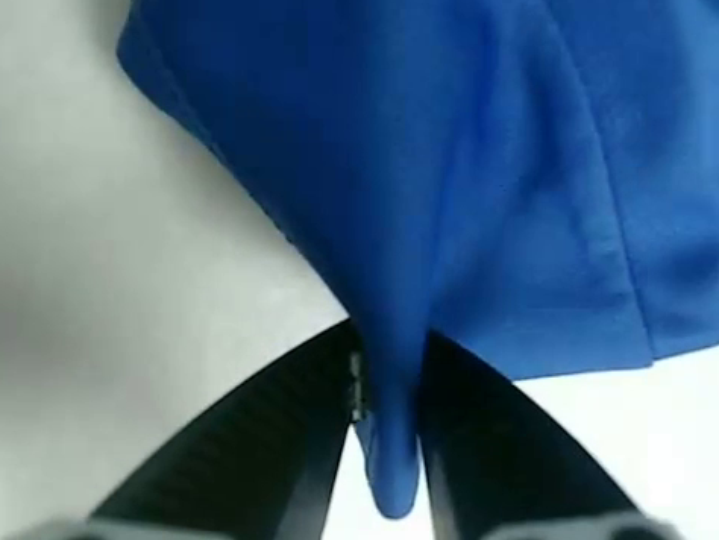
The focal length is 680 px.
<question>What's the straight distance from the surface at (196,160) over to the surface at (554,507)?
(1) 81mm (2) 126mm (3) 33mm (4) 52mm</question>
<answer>(1) 81mm</answer>
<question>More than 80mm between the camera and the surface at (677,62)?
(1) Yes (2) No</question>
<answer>(1) Yes</answer>
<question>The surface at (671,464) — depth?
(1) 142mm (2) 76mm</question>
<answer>(1) 142mm</answer>
